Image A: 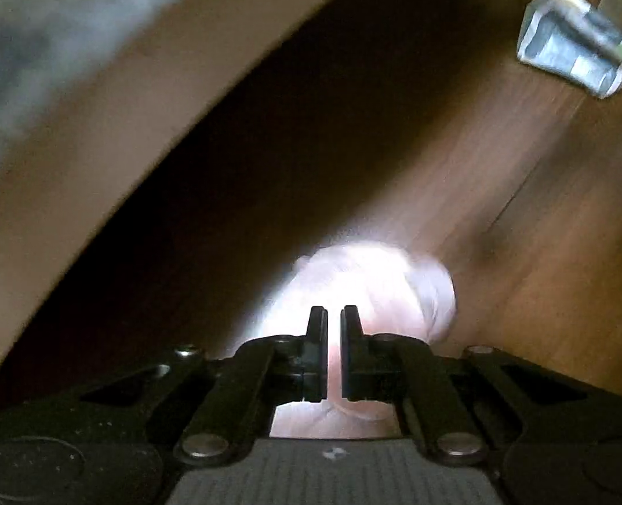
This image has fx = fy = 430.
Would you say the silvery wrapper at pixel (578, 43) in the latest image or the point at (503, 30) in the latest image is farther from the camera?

Probably the point at (503, 30) in the latest image.

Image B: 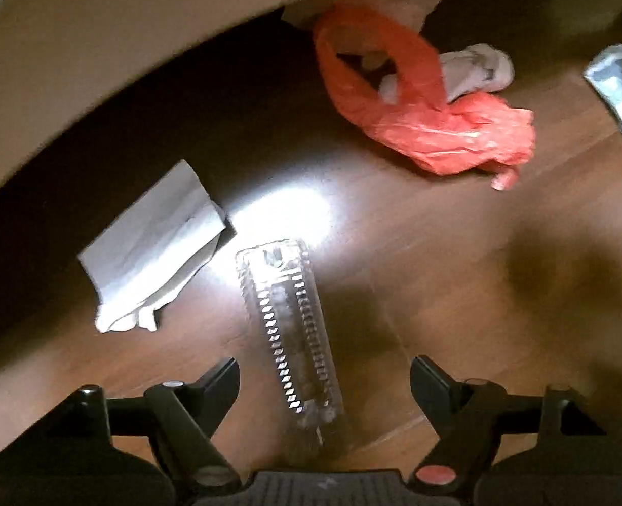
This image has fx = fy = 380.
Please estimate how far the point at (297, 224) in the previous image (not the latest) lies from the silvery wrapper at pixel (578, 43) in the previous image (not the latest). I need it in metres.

I get 0.305 metres.

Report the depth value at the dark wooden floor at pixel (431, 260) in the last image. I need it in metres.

0.302 metres or so.

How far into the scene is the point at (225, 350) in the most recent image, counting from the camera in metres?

0.294 metres, roughly.

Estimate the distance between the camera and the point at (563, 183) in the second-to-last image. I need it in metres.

I'd say 0.332 metres.

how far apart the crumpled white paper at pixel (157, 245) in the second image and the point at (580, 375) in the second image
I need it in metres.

Just about 0.429 metres.

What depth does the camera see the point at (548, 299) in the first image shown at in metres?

Approximately 0.320 metres.

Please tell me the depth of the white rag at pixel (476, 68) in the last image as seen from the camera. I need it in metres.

Somewhere near 0.274 metres.

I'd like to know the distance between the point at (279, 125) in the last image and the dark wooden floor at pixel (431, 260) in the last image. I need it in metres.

That's roughly 0.165 metres.

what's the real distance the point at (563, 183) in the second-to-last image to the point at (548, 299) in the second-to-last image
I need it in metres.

Just about 0.105 metres.

